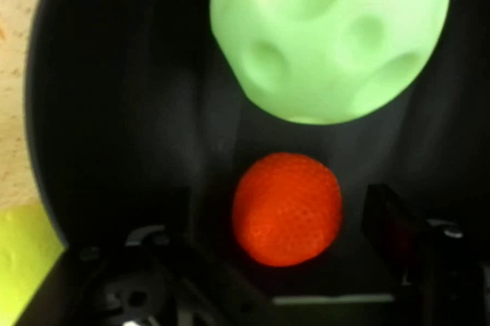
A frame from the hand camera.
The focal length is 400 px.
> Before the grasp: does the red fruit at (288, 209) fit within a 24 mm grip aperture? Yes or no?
No
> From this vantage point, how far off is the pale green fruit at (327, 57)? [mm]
Roughly 95 mm from the viewpoint.
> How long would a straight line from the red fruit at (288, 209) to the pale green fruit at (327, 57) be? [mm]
approx 59 mm
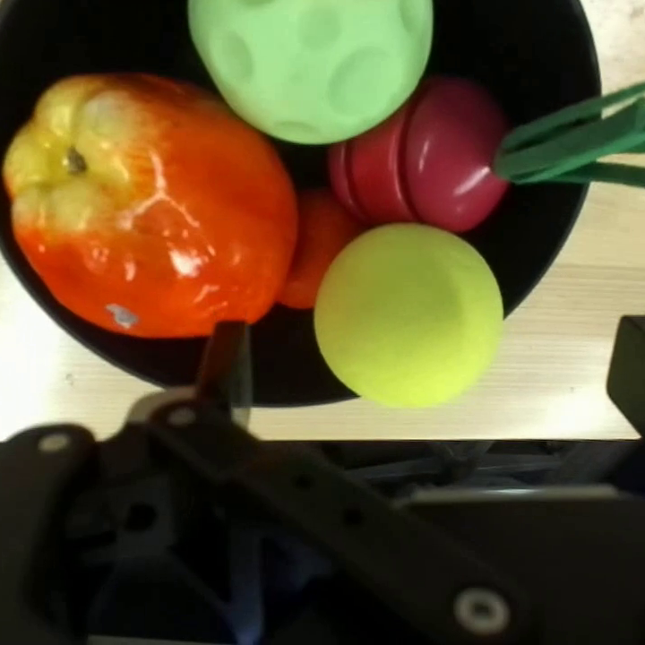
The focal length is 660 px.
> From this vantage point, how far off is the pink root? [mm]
Roughly 194 mm from the viewpoint.
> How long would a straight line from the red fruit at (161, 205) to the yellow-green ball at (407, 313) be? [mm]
approx 75 mm
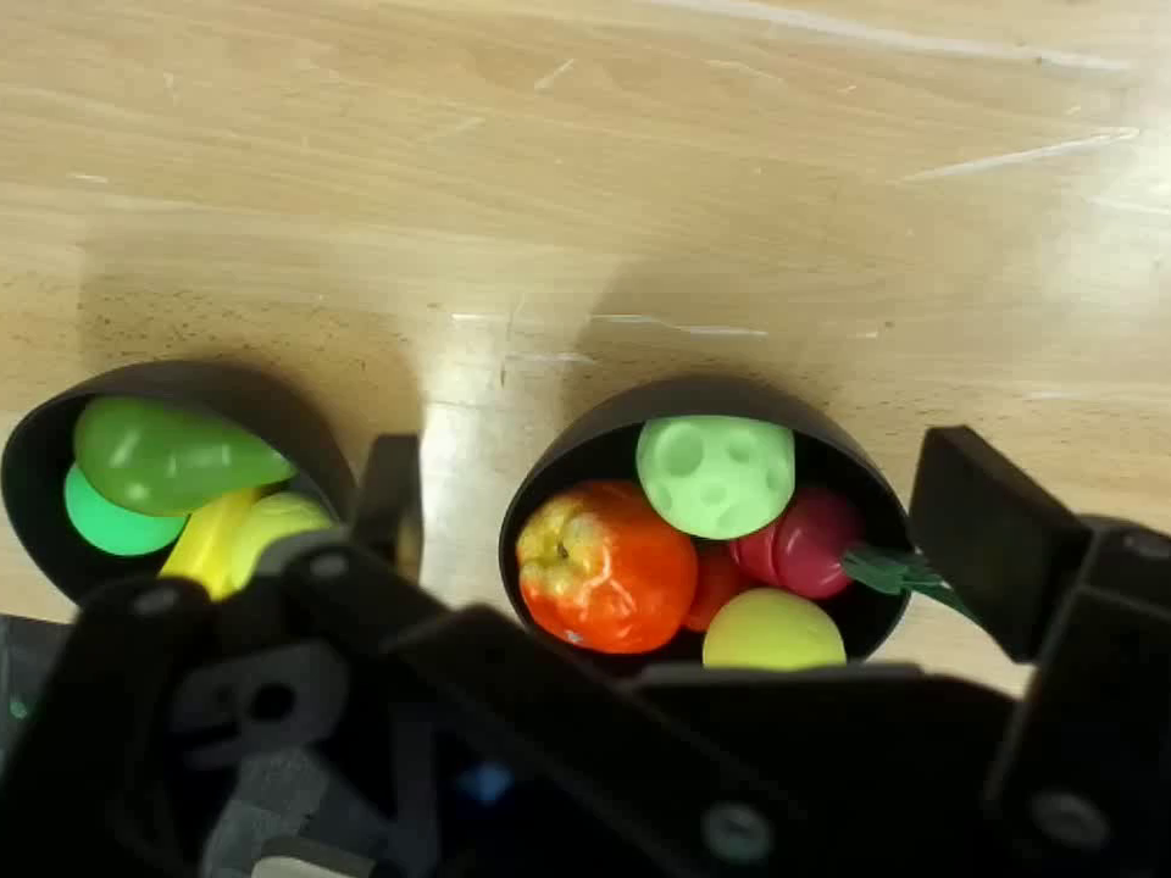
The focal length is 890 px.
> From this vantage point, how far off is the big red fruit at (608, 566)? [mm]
Roughly 363 mm from the viewpoint.
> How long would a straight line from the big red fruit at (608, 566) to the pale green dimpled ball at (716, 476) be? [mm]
approx 57 mm
